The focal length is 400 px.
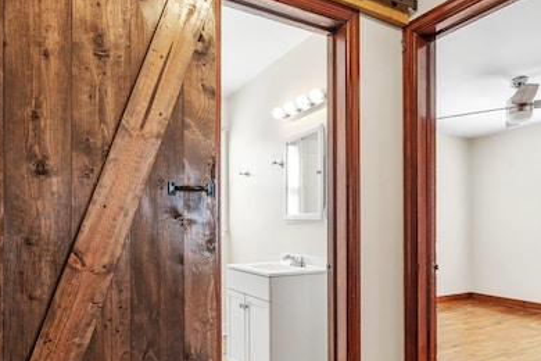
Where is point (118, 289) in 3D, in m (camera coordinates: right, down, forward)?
(-0.51, 0.37, 1.29)

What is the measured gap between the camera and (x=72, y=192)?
1.26m

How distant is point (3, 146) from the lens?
118 centimetres

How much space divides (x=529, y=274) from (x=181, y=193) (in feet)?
19.1

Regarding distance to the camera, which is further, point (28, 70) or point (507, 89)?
point (507, 89)

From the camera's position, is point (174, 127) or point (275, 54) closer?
point (174, 127)

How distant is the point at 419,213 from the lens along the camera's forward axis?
6.70 ft

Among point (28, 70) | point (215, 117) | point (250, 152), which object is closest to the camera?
point (28, 70)

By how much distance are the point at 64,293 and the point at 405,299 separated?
1589 mm

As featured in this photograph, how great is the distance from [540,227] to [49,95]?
615cm

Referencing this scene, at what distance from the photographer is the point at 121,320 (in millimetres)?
1285

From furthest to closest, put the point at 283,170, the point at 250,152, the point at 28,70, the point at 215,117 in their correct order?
the point at 250,152, the point at 283,170, the point at 215,117, the point at 28,70

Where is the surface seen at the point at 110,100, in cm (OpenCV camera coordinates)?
(-53, -26, 136)

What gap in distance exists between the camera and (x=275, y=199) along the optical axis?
349 cm

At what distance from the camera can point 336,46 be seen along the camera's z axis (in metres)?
2.07

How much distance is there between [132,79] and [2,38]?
1.25 feet

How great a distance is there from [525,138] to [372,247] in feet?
16.4

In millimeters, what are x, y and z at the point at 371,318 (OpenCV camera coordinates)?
(489, 679, 1915)

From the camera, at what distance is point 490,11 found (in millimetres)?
1943

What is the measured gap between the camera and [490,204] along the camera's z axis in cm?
616

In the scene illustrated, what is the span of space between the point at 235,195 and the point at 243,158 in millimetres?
424

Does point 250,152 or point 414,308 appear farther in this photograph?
point 250,152

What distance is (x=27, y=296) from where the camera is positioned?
3.81ft
